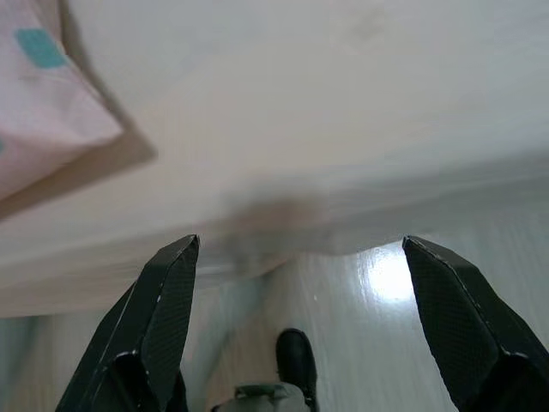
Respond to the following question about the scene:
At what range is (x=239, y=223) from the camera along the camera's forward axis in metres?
0.293

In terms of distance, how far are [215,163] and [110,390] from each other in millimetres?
230

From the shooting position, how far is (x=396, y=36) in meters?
0.271

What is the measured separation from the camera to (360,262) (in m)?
0.633

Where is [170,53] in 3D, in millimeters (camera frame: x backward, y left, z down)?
(-304, 91, -128)

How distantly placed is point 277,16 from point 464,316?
0.282 metres

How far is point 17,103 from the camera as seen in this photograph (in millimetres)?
204

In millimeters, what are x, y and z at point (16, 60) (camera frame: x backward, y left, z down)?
(-205, 152, -82)

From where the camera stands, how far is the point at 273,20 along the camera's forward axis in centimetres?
29.1

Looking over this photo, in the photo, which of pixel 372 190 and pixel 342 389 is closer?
pixel 372 190

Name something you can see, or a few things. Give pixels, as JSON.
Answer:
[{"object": "floor", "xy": [403, 360]}]

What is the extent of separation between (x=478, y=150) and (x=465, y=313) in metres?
0.217

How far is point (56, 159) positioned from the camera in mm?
234

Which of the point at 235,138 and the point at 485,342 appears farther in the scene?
the point at 235,138

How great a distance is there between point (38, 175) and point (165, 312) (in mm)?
229

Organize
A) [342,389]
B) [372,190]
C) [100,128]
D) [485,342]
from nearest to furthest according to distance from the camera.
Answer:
[485,342]
[100,128]
[372,190]
[342,389]

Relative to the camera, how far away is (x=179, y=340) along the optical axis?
0.289ft

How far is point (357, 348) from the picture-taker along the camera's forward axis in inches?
24.58
